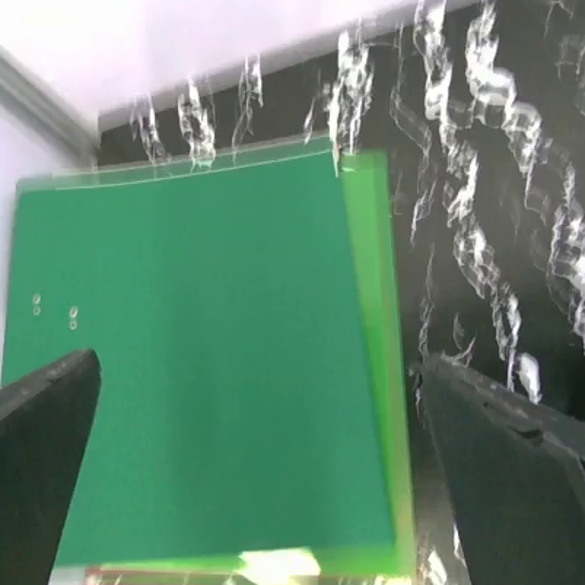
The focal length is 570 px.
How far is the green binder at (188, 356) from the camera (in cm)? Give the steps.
Physical size ≈ 30.5 cm
Edge pixels: (162, 169), (217, 556)
Size in the image = sqrt((217 - 162)^2 + (556 - 169)^2) = 391 px
Depth = focal length * physical size / size in the image = 570 * 30.5 / 391 = 44.5 cm
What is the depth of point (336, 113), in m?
0.495
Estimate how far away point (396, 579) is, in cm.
36.5
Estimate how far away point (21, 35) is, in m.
0.490
